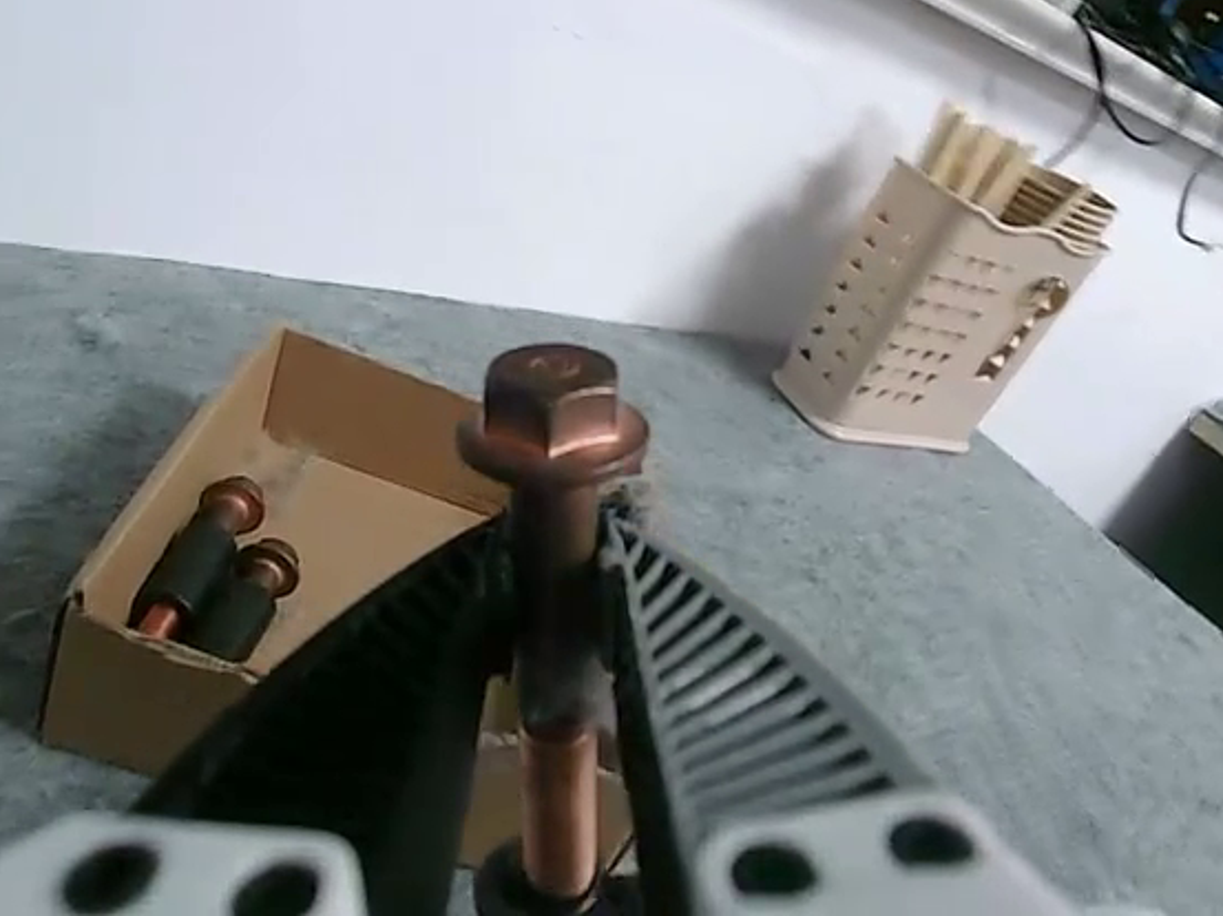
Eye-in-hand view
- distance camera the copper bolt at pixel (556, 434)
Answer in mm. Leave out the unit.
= 112
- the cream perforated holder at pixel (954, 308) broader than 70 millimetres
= Yes.
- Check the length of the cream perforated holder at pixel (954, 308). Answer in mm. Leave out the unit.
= 228
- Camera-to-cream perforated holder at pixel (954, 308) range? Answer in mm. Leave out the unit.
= 622
